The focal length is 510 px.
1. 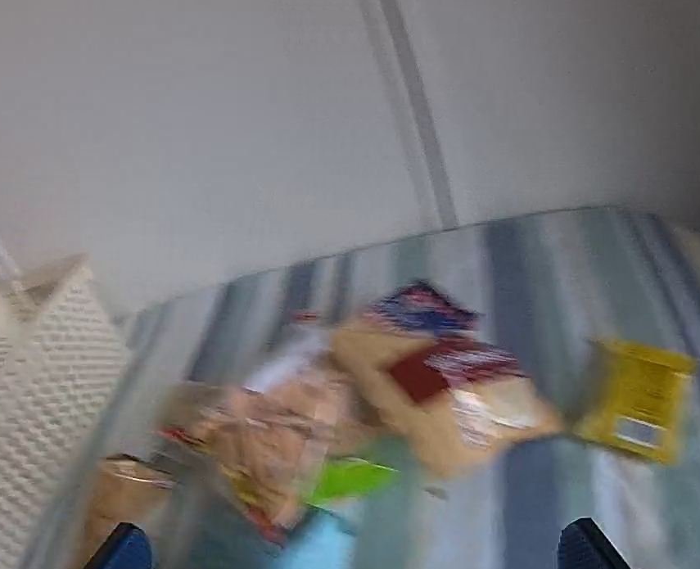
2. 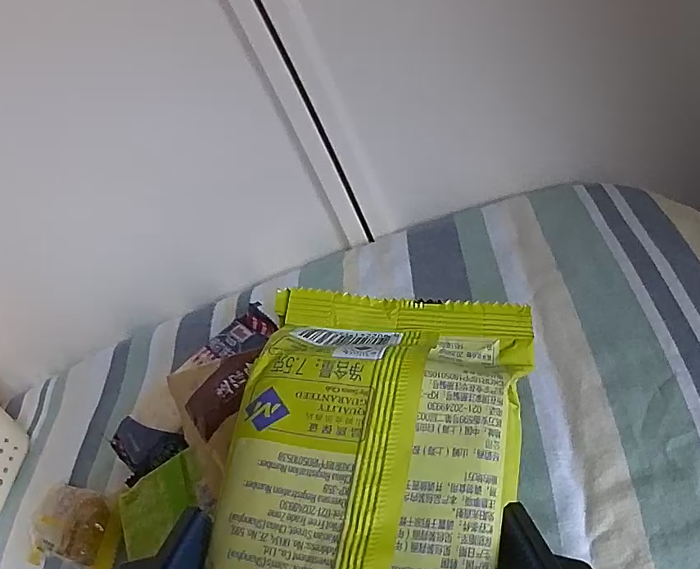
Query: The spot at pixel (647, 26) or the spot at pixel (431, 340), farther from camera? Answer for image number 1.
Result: the spot at pixel (647, 26)
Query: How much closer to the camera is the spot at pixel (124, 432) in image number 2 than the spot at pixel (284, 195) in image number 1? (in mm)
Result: 128 millimetres
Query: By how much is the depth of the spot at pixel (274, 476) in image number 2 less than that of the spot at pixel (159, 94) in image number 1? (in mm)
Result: 224 millimetres
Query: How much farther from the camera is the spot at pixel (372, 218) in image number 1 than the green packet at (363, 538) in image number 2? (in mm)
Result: 283 millimetres
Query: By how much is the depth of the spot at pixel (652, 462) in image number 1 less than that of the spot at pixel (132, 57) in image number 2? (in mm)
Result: 55 millimetres
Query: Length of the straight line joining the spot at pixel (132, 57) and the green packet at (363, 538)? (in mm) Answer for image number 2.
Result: around 266 millimetres
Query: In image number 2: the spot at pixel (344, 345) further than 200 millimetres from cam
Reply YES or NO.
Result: NO
